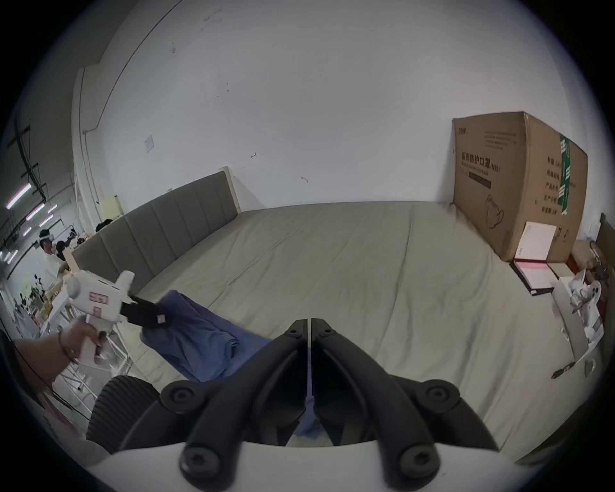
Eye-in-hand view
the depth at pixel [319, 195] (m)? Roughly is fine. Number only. 1.14
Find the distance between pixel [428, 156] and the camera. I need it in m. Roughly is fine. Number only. 0.79
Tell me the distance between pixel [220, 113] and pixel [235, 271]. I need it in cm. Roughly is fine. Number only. 117
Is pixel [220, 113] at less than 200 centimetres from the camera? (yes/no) yes
